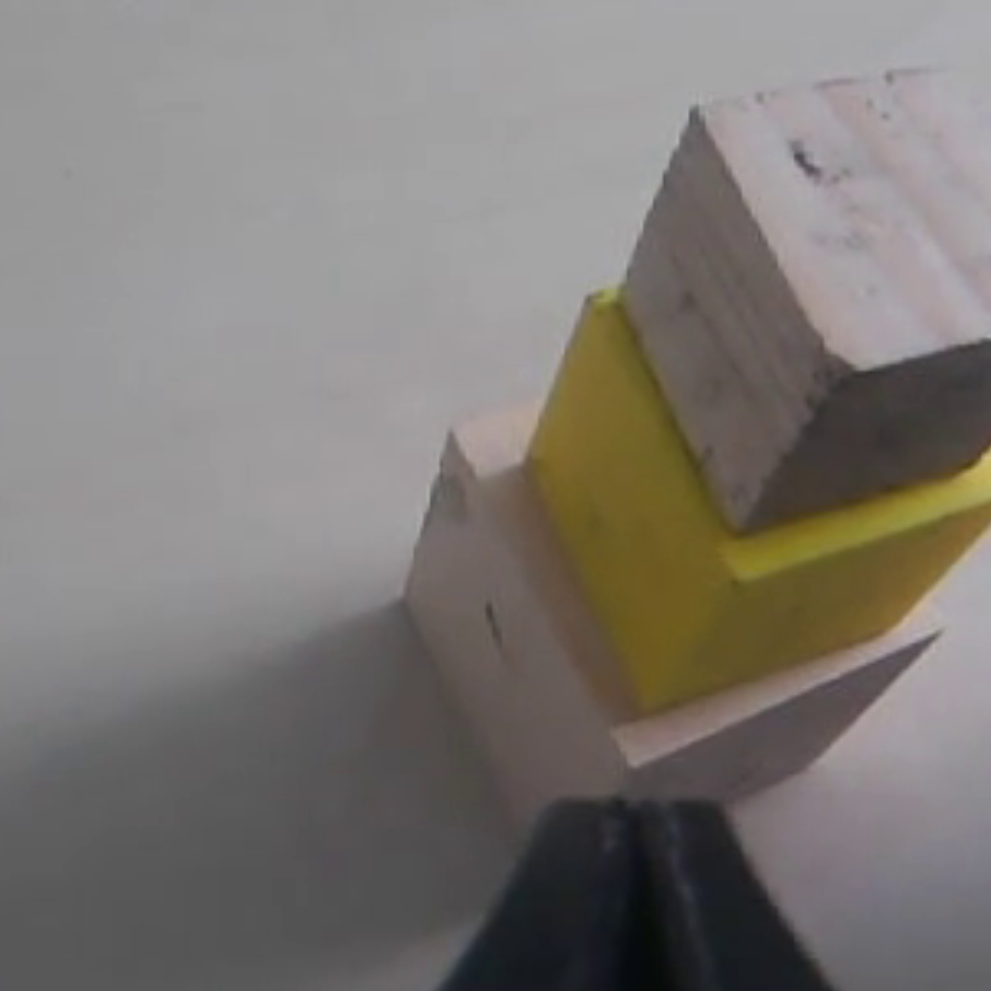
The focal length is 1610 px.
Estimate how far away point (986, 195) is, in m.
0.247
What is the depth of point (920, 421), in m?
0.250
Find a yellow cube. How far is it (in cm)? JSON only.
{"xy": [707, 611], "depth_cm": 27.1}
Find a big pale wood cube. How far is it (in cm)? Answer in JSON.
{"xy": [851, 310], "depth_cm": 22.8}
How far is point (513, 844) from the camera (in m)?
0.373
